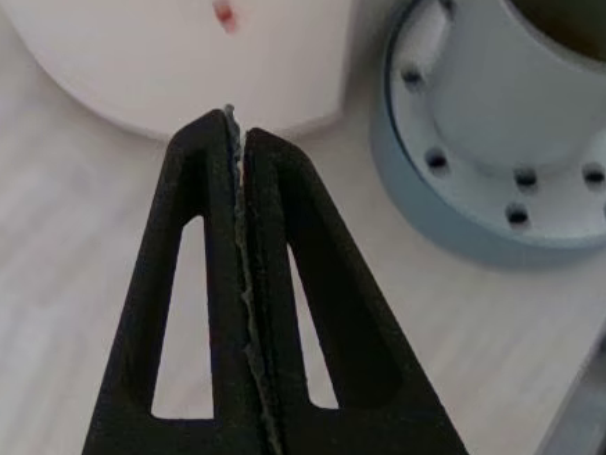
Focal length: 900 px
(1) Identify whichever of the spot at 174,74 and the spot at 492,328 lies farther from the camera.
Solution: the spot at 492,328
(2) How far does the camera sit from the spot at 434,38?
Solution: ~35.7 cm
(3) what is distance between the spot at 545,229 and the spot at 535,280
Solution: ~4.9 cm
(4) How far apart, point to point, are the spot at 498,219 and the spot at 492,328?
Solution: ~5.9 cm
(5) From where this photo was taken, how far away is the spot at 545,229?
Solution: ~34.0 cm
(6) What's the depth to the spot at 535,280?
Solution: ~38.4 cm
